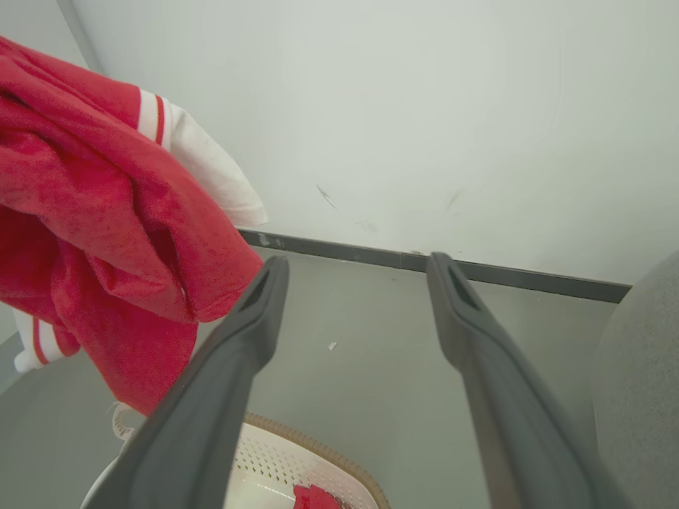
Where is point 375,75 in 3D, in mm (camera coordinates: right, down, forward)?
(57, -275, 532)

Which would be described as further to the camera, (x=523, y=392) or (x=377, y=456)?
(x=377, y=456)

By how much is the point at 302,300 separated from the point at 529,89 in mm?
543

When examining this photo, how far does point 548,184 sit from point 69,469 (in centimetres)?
87.0

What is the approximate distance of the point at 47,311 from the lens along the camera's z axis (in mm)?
178

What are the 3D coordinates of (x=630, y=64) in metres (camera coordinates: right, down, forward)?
(0.349, -0.228, 0.404)

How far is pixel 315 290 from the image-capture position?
0.765 metres

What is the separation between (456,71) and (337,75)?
0.184 meters

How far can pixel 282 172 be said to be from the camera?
72.4 centimetres

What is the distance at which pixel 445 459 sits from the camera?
47.6cm

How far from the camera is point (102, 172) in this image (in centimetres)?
14.6

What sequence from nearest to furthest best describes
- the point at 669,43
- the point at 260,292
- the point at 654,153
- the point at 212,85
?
the point at 260,292
the point at 669,43
the point at 654,153
the point at 212,85

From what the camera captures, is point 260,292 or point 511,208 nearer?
point 260,292

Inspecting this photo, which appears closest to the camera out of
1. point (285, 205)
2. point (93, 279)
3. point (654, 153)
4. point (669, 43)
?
point (93, 279)

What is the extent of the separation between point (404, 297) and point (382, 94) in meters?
0.383

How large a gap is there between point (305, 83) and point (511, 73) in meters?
0.314

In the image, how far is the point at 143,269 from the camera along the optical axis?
0.162 metres

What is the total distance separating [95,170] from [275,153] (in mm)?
581

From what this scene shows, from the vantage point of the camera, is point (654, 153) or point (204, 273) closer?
point (204, 273)

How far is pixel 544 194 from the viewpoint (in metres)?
0.546

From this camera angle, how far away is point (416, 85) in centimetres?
51.8

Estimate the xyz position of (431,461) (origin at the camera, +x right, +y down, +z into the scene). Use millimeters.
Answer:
(126, 282, 477)

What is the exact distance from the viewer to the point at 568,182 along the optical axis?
52.0 centimetres
